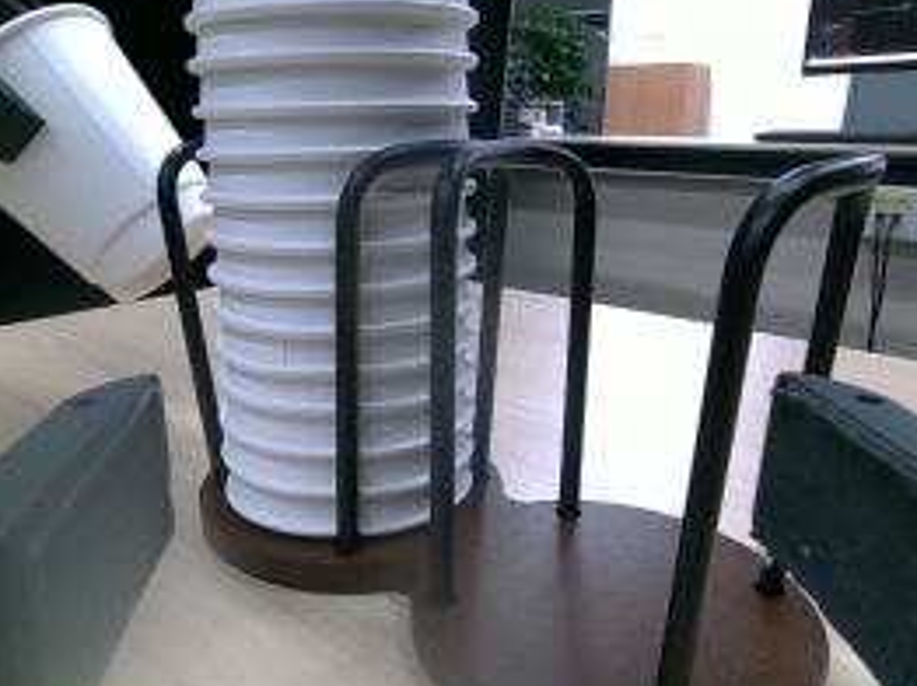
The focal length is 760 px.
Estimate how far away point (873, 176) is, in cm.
13.6
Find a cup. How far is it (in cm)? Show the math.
Pixel: (75, 187)
Opposite edges: (25, 221), (138, 78)
Apparent span = sqrt((138 - 25)^2 + (221 - 78)^2) = 182 px
Real span ≈ 7.2 cm
Distance from the camera = focal length * real span / apparent span = 760 * 7.2 / 182 = 30.1 cm
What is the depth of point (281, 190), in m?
0.203
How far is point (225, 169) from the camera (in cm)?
21.2
